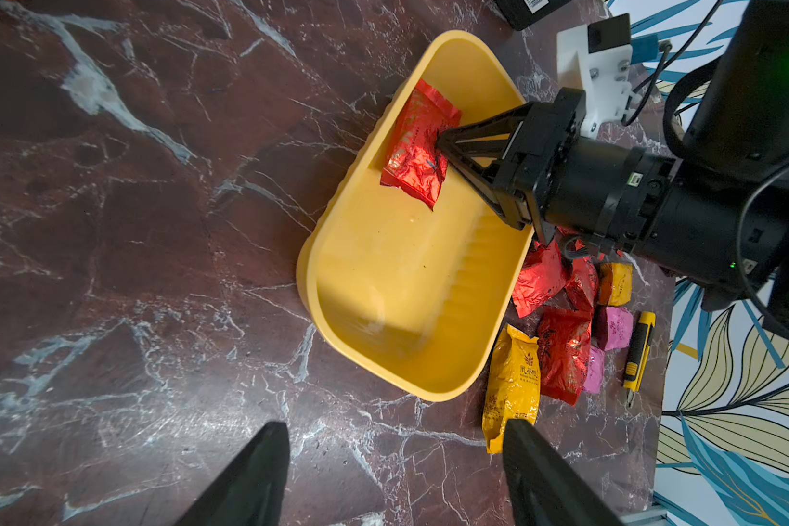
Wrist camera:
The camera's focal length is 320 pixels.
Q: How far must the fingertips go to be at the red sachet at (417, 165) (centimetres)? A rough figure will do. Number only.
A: 20
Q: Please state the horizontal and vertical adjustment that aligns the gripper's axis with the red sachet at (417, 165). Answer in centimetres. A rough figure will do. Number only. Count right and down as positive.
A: [2, -3]
